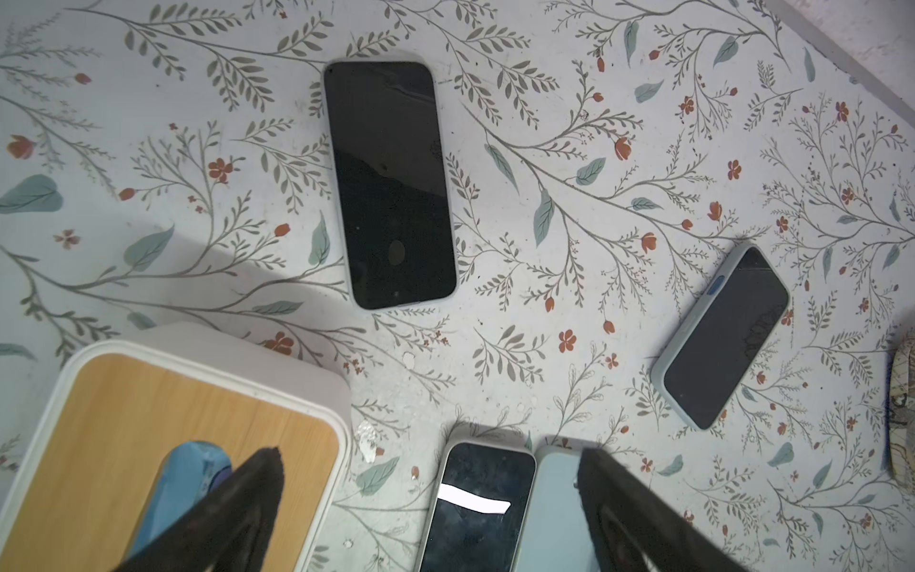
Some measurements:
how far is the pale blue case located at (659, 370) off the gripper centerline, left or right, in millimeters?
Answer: 178 mm to the right
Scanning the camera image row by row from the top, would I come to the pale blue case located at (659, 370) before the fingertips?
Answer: yes
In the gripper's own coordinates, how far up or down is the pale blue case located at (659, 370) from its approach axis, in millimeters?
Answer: 84 mm down
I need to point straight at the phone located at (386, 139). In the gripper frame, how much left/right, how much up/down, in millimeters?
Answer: 31 mm to the left, 72 mm up
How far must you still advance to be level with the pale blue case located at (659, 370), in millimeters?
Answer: 135 mm
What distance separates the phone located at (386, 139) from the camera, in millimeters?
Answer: 199 mm
